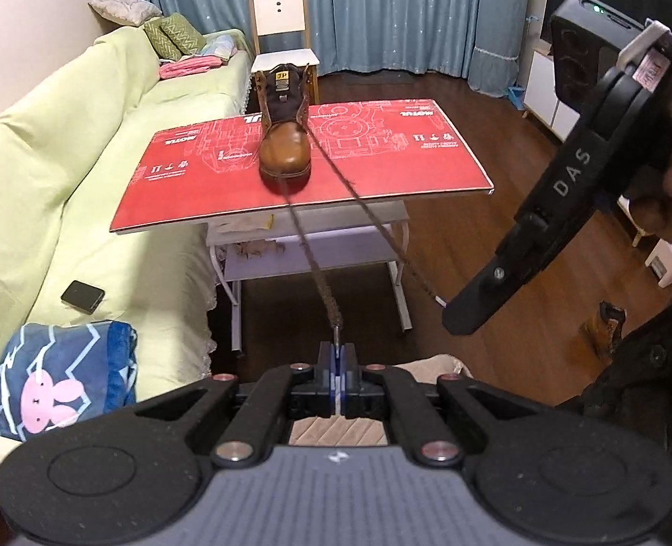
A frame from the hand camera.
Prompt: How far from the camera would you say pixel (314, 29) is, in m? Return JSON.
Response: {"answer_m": 2.312}

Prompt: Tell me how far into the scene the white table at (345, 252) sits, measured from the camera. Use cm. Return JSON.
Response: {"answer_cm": 115.8}

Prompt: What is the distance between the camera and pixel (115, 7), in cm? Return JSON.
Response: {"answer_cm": 142.9}

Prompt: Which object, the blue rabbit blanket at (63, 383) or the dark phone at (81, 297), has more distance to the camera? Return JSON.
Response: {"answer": "dark phone"}

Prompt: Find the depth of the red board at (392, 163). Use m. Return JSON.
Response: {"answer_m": 0.715}

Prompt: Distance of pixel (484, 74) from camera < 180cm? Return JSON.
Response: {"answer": false}

